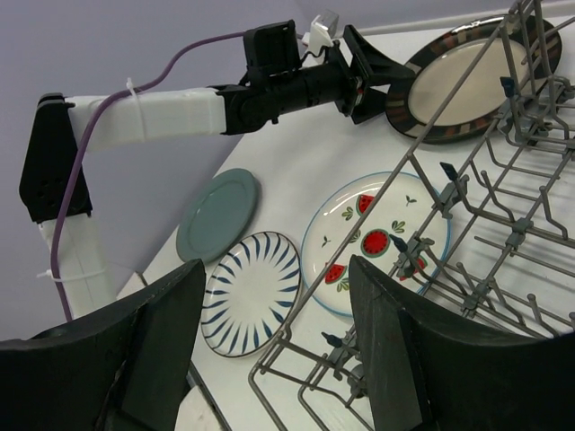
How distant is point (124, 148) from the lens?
733 mm

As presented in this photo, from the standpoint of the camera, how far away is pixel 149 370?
89mm

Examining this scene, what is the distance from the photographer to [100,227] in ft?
2.479

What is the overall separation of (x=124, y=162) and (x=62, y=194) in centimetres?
38.0

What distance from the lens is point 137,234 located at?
0.805 meters

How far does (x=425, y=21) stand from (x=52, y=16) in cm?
65.9

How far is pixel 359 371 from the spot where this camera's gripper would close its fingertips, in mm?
257

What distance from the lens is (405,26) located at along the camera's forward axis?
2.217ft

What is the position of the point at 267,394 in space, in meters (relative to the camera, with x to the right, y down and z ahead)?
(-0.028, 0.225, 0.450)

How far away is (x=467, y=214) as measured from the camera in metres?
0.407

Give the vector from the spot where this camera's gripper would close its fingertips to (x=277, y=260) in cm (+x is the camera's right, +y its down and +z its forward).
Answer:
(-1.4, 4.7, 40.2)

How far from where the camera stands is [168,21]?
2.307 ft

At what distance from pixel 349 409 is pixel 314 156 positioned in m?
0.411

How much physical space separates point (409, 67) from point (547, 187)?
12.74 inches

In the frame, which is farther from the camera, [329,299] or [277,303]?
[277,303]

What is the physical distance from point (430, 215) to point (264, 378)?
11.76 inches

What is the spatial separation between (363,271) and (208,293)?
0.522 meters

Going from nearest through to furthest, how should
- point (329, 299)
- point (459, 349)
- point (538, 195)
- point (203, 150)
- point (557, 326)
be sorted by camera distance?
point (459, 349) < point (557, 326) < point (538, 195) < point (329, 299) < point (203, 150)

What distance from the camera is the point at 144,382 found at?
8.6cm

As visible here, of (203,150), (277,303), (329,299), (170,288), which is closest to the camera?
(170,288)

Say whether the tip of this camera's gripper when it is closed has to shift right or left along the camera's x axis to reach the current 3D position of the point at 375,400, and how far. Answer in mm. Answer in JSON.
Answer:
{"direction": "right", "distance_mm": 31}

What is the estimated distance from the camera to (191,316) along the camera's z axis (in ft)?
0.414

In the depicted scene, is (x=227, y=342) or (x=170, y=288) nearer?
(x=170, y=288)

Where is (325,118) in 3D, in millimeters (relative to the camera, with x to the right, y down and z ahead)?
(69, -188, 672)

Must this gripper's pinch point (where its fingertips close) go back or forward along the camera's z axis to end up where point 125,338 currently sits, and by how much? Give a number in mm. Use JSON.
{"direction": "back", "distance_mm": 72}

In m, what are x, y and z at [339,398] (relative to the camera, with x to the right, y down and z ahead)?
(0.052, 0.189, 0.370)

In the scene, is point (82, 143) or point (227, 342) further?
point (227, 342)
